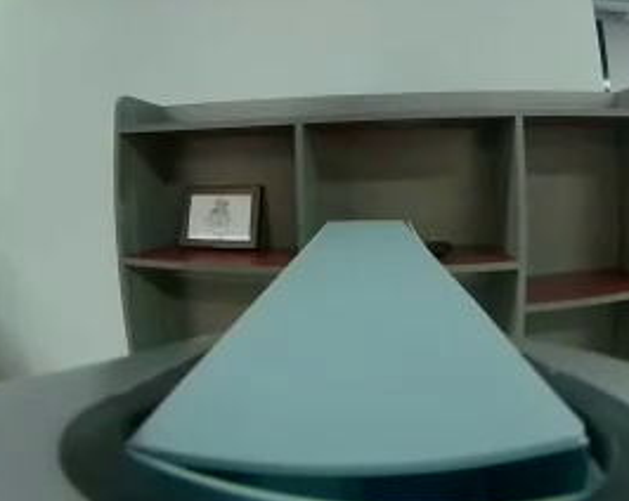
(1) what is distance of the spot at (187, 242) to the camera
Report lengths in m. No need to be exact. Leave out the unit.
Solution: 0.64
(2) Distance between the spot at (367, 46) and the spot at (318, 183) please
Report lengths in m. No need to be exact. Leave out the unit.
Solution: 0.26
(3) Find the distance between the spot at (388, 194) and the camera. Report lengths in m. No need to be exact. Leave out the unit.
Solution: 0.59
(4) depth from camera for the spot at (318, 183)
Report lengths in m. No need to be exact. Leave out the unit.
Solution: 0.57
(5) How far back from the spot at (469, 379) is the spot at (613, 157) along the optical axis? Report lengths in m. No need to be exact. Leave out the unit.
Solution: 0.41
(6) How far away from the viewer does the spot at (367, 46) sit? Report lengths in m. No need to be exact. Leave out the unit.
Solution: 0.55
